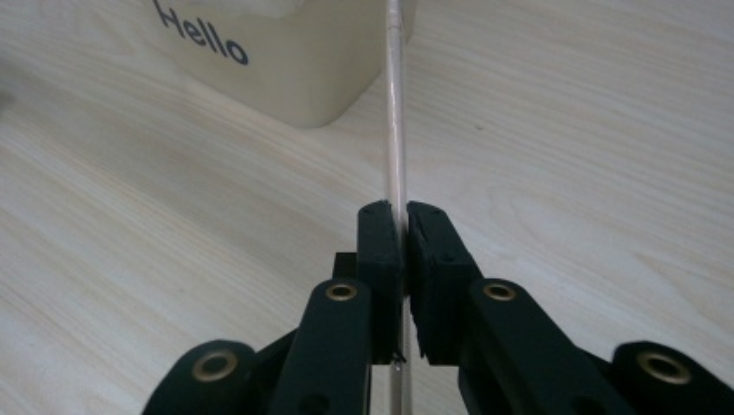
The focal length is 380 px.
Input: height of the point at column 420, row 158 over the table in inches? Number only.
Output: 0.0
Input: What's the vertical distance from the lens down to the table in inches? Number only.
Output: 7.2
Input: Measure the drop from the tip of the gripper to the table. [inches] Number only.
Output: 3.2
